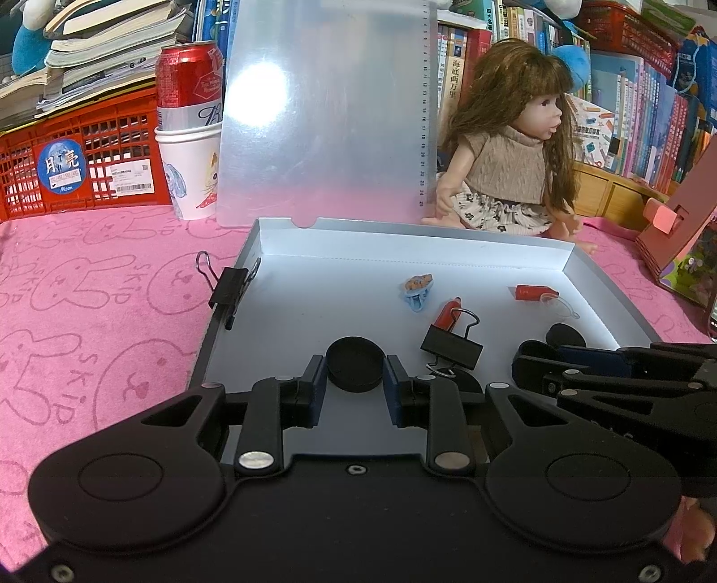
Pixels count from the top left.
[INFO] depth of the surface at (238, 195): 297mm
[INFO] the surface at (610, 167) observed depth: 400mm
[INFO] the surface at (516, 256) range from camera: 281mm
